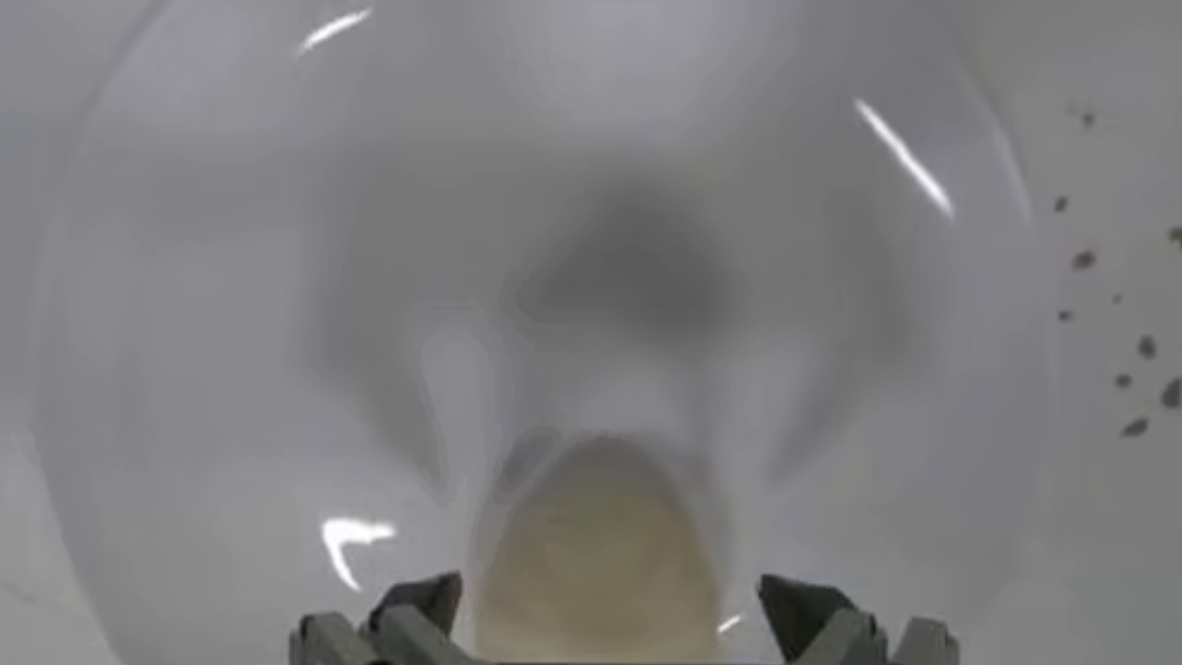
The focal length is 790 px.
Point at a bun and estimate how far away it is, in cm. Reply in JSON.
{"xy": [592, 548], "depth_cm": 26.8}
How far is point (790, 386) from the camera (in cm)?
27.1
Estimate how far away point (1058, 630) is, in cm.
28.7
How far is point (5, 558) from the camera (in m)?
0.254
